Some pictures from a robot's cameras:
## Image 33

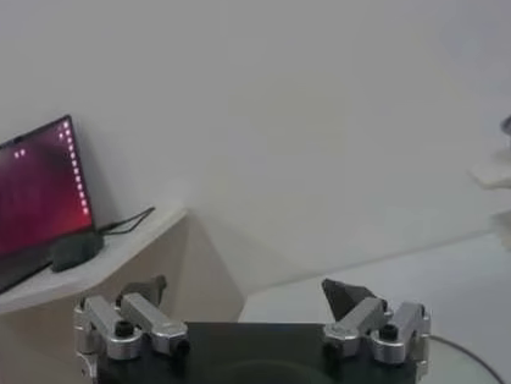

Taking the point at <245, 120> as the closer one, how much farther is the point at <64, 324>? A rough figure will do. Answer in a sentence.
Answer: It's 0.16 meters farther away.
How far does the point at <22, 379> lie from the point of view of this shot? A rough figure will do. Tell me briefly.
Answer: 0.98 meters.
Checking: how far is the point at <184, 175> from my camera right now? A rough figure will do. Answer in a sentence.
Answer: I'd estimate 0.80 meters.
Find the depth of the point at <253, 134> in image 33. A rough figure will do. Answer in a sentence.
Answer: The camera is 0.75 meters from the point at <253, 134> in image 33.
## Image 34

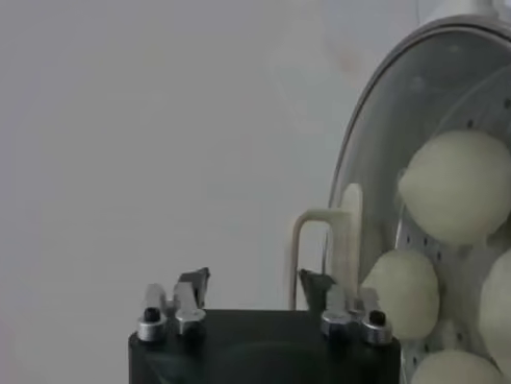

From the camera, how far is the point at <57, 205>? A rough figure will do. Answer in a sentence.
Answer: The point at <57, 205> sits about 0.53 meters away.
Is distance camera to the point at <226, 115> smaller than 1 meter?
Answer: Yes
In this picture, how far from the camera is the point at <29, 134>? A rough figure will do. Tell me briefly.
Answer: Maybe 0.54 meters.
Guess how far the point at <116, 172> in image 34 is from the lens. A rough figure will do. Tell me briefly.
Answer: Approximately 0.54 meters.
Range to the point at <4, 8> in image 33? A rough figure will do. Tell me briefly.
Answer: Estimated at 0.79 meters.
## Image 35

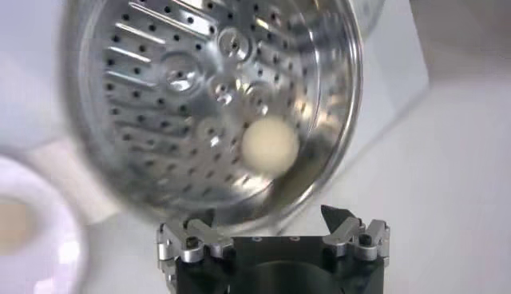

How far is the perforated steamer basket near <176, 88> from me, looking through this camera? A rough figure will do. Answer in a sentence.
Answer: It's roughly 0.29 meters from the lens.
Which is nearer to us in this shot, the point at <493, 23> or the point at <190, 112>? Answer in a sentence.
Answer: The point at <190, 112> is closer to the camera.
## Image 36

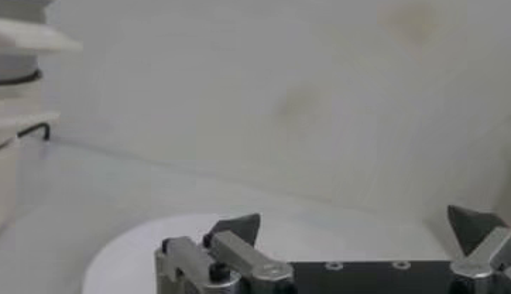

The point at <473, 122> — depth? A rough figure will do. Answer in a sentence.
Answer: It's 0.74 meters away.
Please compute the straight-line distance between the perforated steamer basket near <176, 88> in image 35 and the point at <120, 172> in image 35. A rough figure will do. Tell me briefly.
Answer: Somewhere around 0.11 meters.
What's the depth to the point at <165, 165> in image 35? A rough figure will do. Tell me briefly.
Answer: Somewhere near 0.30 meters.
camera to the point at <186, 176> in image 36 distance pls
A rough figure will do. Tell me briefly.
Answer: Estimated at 0.74 meters.
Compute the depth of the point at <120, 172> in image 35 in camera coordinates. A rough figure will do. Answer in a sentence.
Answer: I'd say 0.26 meters.
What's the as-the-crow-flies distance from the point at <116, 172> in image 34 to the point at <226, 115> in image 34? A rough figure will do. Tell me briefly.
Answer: Close to 0.20 meters.
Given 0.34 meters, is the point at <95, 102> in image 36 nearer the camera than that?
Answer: No
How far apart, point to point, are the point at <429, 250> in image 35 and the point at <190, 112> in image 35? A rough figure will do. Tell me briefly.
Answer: Close to 0.48 meters.
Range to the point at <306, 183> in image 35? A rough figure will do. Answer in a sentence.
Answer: It's about 0.31 meters away.
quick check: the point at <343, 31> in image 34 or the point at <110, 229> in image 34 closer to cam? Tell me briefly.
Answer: Closer: the point at <110, 229> in image 34
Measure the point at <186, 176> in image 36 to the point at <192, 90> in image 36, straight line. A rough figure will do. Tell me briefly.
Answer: 0.13 meters or so.
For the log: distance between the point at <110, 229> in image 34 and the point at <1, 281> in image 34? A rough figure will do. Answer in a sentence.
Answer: I get 0.18 meters.
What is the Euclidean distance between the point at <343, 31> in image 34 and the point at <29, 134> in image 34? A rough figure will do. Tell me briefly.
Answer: About 0.57 meters, straight-line.
